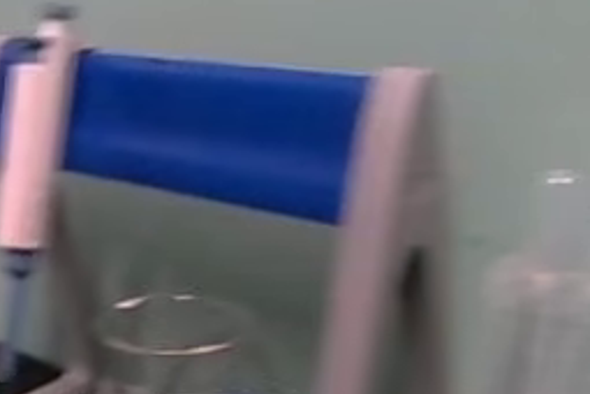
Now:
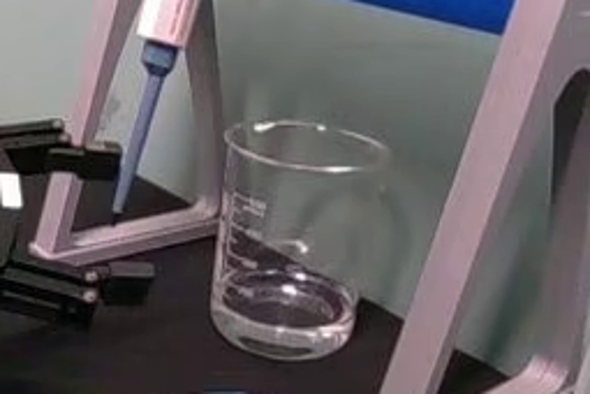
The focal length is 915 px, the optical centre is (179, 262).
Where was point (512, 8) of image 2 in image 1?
[345, 197]
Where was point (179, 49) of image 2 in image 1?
[37, 251]
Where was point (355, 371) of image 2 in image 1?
out of view
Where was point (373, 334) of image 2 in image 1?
out of view
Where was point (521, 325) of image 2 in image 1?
out of view
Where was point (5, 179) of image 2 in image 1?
out of view
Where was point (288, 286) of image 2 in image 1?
out of view
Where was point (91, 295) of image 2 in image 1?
out of view
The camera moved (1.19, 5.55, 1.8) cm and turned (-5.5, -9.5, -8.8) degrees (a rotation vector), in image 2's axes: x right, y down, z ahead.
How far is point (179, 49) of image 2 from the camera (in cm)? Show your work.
Same point in image 1: (37, 251)
Lens distortion: small
Without the rotation = (37, 251) rotated by (5.5, 9.5, 8.8) degrees = (199, 154)
Parallax in y = 154 − 49 = 105 px
Pixels from centre = 154 − 262 = -108 px
Depth = (focal length × move down − pixels from centre × move ahead) / parallax = (915 × 5.55 − (-108) × 1.8) / 105 = (5078.25 − (-194.4)) / 105 = 5272.65 / 105 = 50.2 cm
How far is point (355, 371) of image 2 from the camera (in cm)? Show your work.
Same point in image 1: out of view, so can't triangulate
Depth ≈ 51.3 cm
